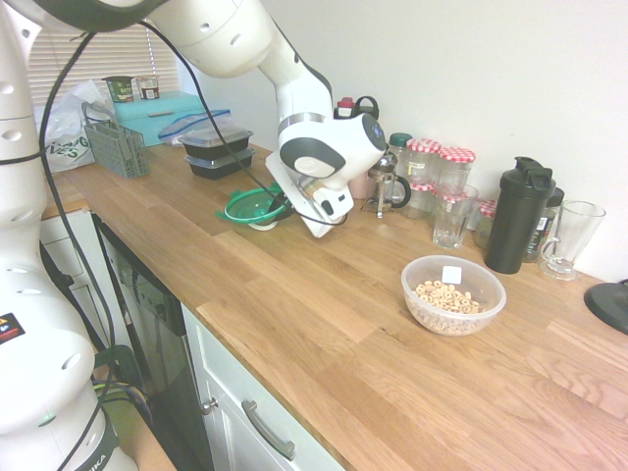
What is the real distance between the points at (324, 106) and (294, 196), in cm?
21.6
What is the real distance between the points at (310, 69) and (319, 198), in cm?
22.5
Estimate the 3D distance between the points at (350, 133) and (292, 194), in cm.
22.1
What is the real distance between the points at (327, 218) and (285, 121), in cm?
21.3
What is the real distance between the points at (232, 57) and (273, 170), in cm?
37.4
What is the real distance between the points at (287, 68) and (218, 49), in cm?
20.2
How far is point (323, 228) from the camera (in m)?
0.773
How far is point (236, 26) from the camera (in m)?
0.401
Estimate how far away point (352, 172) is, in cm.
66.5
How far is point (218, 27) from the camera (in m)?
0.402
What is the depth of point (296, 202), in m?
0.792
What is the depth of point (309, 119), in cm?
59.9
